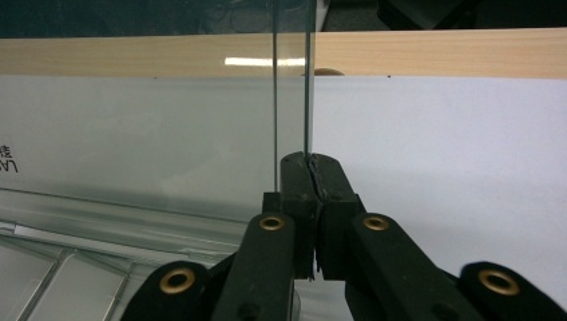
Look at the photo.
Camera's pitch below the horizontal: 55°
